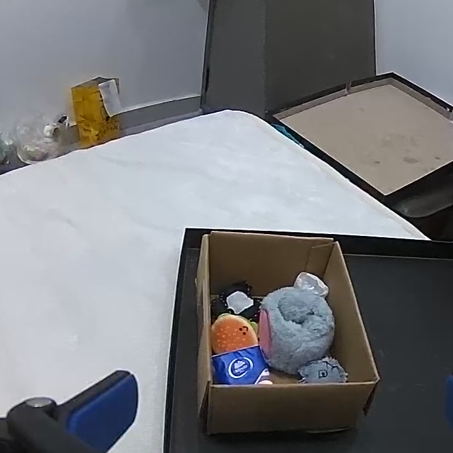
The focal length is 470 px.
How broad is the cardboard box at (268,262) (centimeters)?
approximately 16.0 centimeters
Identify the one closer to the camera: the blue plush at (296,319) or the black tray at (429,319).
the blue plush
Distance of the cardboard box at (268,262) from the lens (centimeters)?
approximately 55.1 centimeters
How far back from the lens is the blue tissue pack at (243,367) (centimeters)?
approximately 45.7 centimeters
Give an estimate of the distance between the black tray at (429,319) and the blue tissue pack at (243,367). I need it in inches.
approximately 10.9 inches
